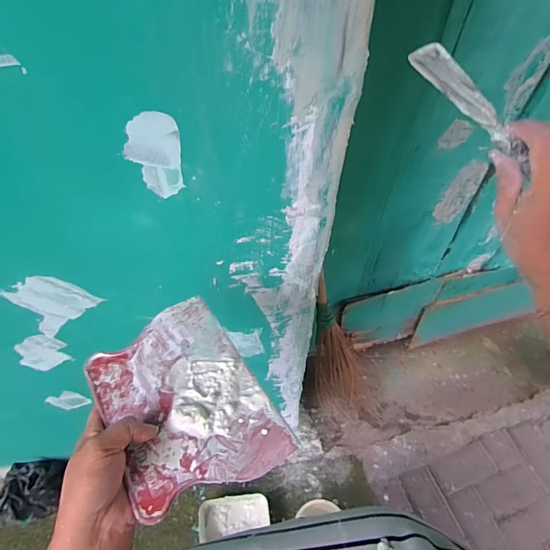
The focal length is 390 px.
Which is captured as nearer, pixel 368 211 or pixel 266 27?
pixel 266 27

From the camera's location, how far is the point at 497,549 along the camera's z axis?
120.0 centimetres

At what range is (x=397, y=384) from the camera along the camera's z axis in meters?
1.532

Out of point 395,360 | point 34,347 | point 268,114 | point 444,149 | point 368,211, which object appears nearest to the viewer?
point 268,114

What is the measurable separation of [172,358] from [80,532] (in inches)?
6.57

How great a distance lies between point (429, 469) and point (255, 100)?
1381 mm

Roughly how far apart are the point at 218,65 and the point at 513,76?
0.624 meters

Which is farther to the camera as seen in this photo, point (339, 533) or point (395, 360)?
point (395, 360)

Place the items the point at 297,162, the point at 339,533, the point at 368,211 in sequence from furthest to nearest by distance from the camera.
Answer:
the point at 368,211, the point at 297,162, the point at 339,533

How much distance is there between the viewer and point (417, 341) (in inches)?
61.96

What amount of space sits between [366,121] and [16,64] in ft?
1.893

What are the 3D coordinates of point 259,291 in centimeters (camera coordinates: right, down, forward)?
(-2.4, 2.6, 62.3)

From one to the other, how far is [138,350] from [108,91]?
10.16 inches

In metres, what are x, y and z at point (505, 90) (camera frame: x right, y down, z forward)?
(0.423, -0.339, 0.717)

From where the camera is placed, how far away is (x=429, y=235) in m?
1.056

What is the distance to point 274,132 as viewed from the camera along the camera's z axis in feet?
1.295

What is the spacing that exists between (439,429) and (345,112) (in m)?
1.375

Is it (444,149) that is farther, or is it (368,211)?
(368,211)

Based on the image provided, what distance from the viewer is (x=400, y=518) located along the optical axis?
0.311 metres

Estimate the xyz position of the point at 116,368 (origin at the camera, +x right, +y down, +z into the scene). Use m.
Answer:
(-0.168, 0.099, 0.415)

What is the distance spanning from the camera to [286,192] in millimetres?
458

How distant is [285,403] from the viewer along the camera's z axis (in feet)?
3.637

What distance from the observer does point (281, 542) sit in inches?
12.23
